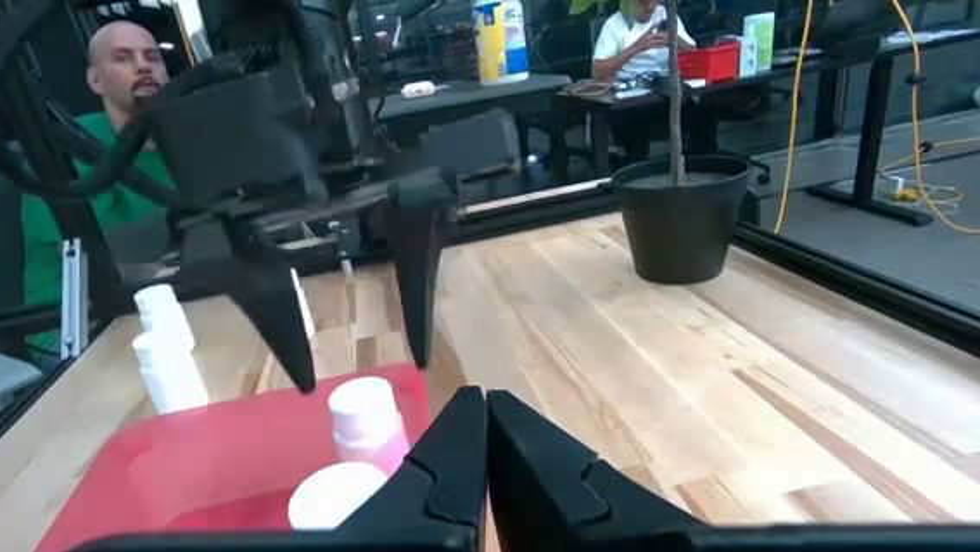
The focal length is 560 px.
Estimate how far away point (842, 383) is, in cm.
36.3
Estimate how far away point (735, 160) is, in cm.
53.5
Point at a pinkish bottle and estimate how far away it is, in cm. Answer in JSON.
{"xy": [369, 430], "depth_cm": 30.8}
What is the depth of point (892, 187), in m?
3.17
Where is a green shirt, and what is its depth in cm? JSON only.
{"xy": [120, 206], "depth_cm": 119.7}
